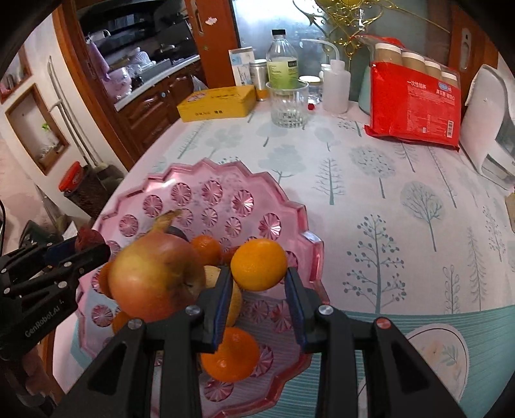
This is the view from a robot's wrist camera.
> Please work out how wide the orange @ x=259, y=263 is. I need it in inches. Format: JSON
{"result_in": 1.3}
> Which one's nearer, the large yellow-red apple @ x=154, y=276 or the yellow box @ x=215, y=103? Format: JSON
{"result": "large yellow-red apple"}
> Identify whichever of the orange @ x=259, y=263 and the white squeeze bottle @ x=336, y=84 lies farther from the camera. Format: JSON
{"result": "white squeeze bottle"}
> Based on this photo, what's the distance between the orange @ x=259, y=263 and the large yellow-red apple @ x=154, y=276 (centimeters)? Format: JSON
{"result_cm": 5.8}
